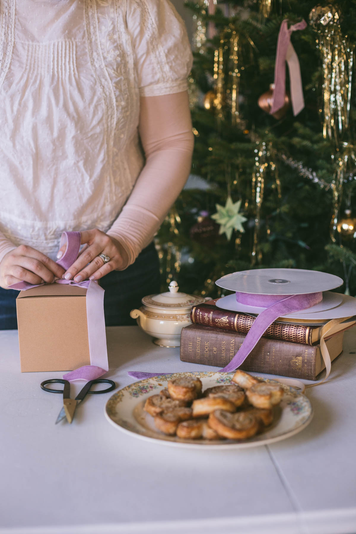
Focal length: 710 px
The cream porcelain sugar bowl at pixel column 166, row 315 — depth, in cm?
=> 105.0
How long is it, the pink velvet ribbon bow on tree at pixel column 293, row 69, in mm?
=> 205
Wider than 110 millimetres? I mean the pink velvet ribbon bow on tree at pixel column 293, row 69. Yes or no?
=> no
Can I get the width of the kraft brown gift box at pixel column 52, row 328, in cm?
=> 9.4
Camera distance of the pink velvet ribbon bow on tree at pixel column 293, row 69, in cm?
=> 150.5
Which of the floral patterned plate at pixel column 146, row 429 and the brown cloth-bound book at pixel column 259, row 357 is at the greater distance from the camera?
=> brown cloth-bound book
